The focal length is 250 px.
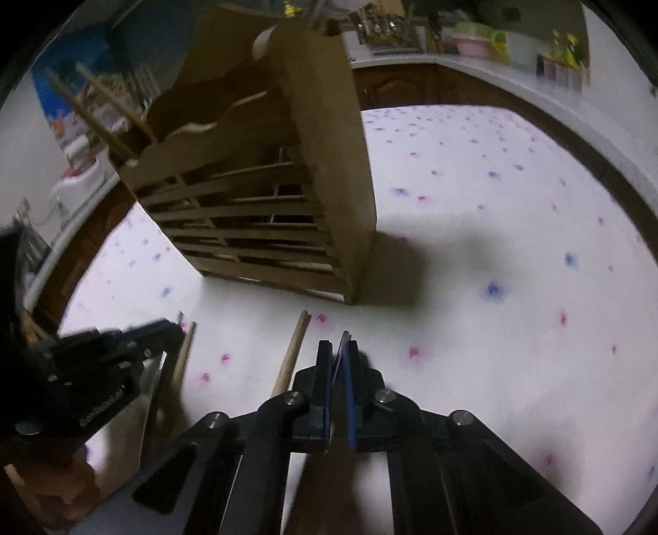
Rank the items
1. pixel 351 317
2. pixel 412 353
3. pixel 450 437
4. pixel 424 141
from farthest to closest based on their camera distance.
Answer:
pixel 424 141, pixel 351 317, pixel 412 353, pixel 450 437

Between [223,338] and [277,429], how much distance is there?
10.4 cm

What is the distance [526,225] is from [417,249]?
92 millimetres

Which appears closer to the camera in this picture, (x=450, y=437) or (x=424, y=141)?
(x=450, y=437)

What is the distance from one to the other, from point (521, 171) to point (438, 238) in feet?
0.467

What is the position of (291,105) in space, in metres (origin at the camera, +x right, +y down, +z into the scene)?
(-0.013, -0.052, 0.061)

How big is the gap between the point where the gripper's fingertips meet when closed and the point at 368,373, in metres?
0.037

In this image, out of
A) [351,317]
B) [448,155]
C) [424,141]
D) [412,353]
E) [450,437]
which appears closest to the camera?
[450,437]

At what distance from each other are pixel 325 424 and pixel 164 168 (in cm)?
13.3

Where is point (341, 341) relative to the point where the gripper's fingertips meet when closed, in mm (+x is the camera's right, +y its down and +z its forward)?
(3, -5, 1)

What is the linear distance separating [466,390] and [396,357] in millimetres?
40

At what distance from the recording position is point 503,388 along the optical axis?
0.094 meters

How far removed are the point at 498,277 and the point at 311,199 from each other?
116mm

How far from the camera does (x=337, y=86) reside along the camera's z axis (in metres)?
0.081

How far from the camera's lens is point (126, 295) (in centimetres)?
21.4

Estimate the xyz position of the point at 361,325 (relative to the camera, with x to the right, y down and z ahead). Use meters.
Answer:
(0.014, 0.023, 0.135)

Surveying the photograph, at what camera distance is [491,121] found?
26.3 cm

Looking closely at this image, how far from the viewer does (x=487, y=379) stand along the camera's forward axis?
99 mm

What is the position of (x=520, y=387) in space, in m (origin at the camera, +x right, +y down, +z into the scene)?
(0.090, 0.051, 0.091)

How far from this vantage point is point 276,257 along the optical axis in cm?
13.1

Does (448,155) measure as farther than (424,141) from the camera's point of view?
No

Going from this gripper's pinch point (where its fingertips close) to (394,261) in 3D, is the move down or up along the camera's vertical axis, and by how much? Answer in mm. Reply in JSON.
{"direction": "up", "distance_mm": 50}

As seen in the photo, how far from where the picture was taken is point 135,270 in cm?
23.9

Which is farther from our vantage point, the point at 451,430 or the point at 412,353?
the point at 412,353

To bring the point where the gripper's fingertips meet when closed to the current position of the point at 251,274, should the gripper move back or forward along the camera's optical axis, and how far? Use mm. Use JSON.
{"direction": "forward", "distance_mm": 31}

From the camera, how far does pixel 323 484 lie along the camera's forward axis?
0.089 meters

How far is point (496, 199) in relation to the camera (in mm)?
167
